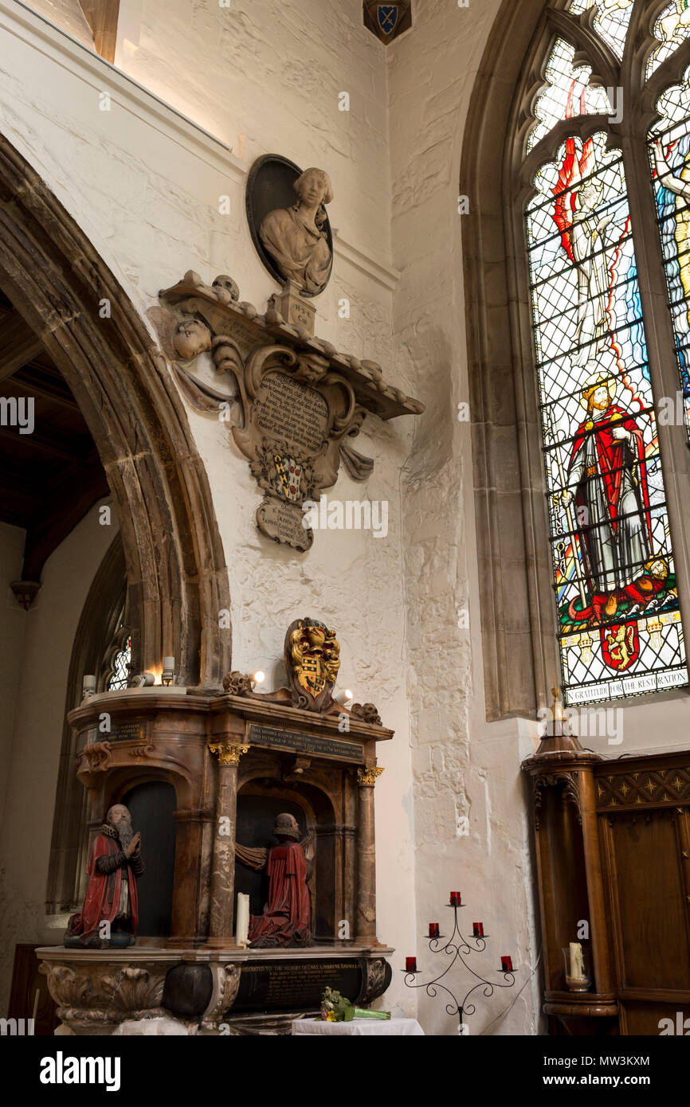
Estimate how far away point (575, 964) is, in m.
6.414
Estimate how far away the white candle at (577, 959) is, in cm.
641.4
